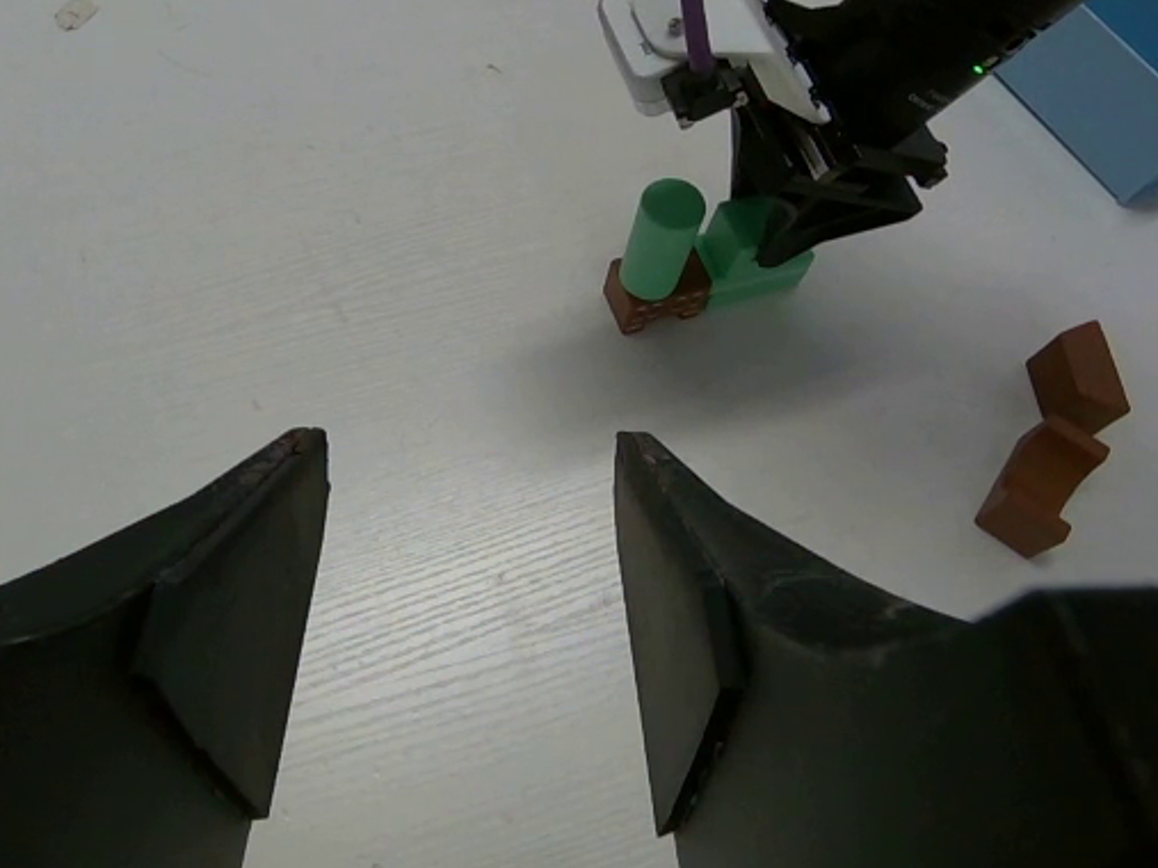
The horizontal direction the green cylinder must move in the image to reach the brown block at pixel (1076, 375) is right.
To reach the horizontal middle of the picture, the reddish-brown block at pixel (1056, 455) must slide left.
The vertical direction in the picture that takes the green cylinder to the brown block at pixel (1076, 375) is down.
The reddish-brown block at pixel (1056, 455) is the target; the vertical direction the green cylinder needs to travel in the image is down.
